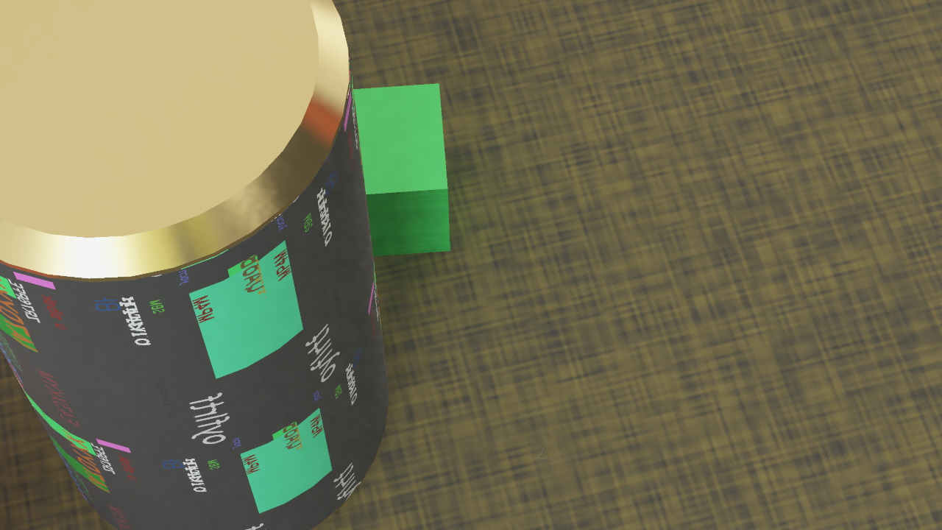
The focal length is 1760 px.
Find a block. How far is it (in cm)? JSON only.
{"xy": [404, 168], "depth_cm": 35.4}
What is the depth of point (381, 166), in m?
0.354
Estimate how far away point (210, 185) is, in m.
0.240
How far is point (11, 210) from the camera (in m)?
0.238
